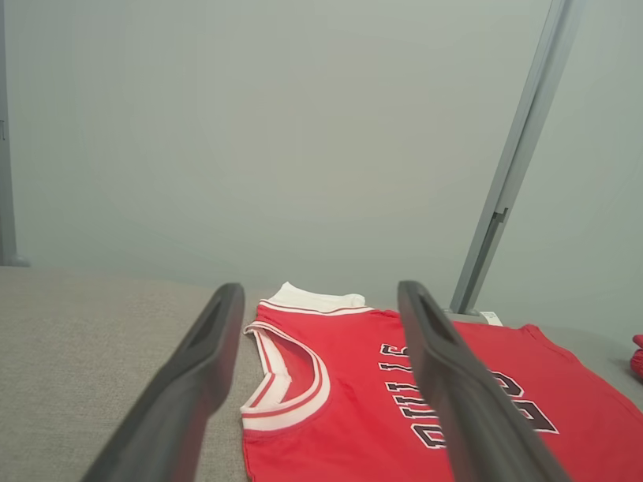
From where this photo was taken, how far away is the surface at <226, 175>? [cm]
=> 77.1 centimeters
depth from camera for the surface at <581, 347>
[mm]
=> 553 millimeters
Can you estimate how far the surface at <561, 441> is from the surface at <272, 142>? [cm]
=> 64.7 centimeters
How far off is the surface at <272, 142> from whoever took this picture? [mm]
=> 761 millimeters
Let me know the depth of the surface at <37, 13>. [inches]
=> 25.7 inches
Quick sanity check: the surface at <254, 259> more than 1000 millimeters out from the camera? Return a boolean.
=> false
